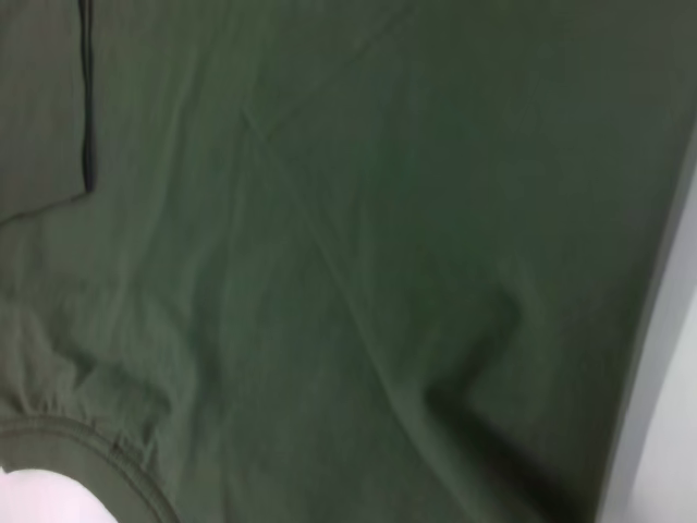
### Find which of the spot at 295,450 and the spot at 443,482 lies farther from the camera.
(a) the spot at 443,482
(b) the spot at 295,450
b

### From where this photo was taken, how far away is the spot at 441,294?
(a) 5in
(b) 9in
b

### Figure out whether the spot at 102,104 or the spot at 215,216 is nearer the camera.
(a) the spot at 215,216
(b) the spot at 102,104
a

